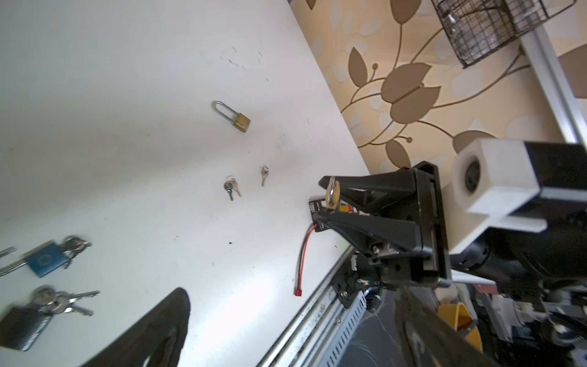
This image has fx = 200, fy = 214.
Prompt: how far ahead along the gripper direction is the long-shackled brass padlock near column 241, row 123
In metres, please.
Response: approximately 0.354 metres

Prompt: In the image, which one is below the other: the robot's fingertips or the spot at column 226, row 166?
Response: the robot's fingertips

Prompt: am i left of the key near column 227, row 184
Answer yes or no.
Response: no

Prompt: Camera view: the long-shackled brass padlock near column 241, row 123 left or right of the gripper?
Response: left

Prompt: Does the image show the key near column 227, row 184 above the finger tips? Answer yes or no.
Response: yes

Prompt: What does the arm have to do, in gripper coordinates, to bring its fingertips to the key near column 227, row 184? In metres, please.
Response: left: 0.114 metres / down: 0.078 metres / forward: 0.267 metres

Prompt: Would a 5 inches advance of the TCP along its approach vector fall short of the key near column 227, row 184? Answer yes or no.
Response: yes

